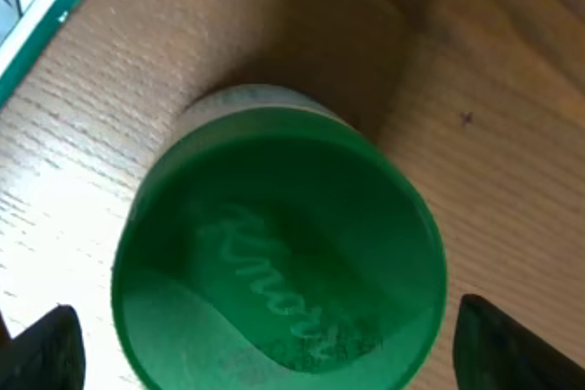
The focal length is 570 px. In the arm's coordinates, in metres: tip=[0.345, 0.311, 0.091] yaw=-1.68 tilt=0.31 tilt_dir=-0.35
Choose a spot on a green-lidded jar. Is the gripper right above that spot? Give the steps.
Green-lidded jar: pixel (282, 268)
Spot straight below the gripper: (252, 314)
Gap right in the picture ≈ 0.005 m
Gap up in the picture ≈ 0.009 m
Picture right, in the arm's axes = (cos(yaw), sin(yaw)) = (cos(-1.68), sin(-1.68)) = (-0.109, -0.994)
Picture up, in the arm's axes = (-sin(yaw), cos(yaw)) = (0.994, -0.109)
Move = gap right × picture right + gap up × picture up = 0.005 × (-0.109, -0.994) + 0.009 × (0.994, -0.109) = (0.008, -0.006) m
Target = tip + move = (0.345, 0.311) + (0.008, -0.006) = (0.353, 0.305) m
Distance to move = √(0.008² + (-0.006)²) = 0.010 m
Lined up (within 0.02 m)? 0.010 < 0.02, so yes
